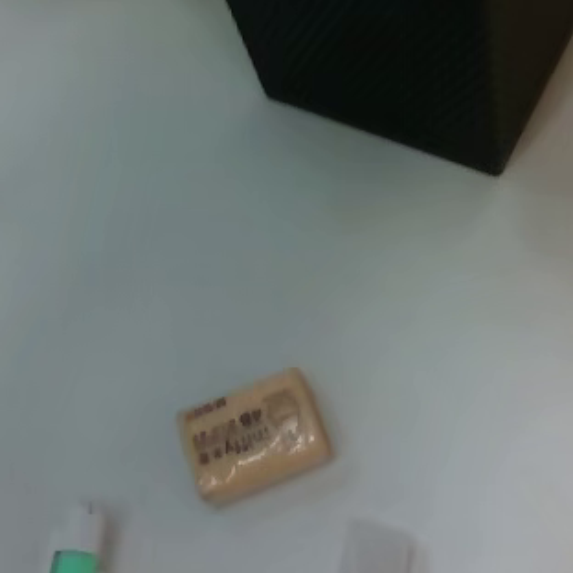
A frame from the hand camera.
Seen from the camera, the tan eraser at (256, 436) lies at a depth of 257 millimetres.
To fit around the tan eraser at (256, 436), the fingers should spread 23 millimetres.
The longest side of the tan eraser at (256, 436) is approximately 32 millimetres.
